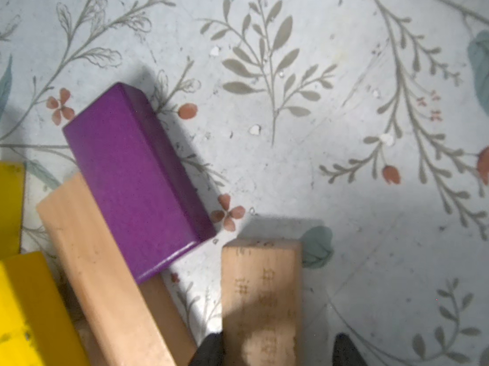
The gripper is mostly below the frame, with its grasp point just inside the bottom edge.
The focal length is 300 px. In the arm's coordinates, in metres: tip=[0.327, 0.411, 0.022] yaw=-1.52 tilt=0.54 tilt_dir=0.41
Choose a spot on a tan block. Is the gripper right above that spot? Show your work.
Tan block: pixel (262, 279)
Going straight down, the gripper lands at: (281, 351)
Gap right in the picture ≈ -0.004 m
Gap up in the picture ≈ 0.023 m
Picture right, in the arm's axes = (cos(yaw), sin(yaw)) = (cos(-1.52), sin(-1.52)) = (0.051, -0.999)
Picture up, in the arm's axes = (-sin(yaw), cos(yaw)) = (0.999, 0.051)
Move = gap right · picture right + gap up · picture up = -0.004 · (0.051, -0.999) + 0.023 · (0.999, 0.051) = (0.023, 0.005) m
Target = tip + move = (0.327, 0.411) + (0.023, 0.005) = (0.350, 0.416) m
Distance to move = √(0.023² + 0.005²) = 0.024 m
Lined up (within 0.02 m)? 0.024 ≥ 0.02, so no
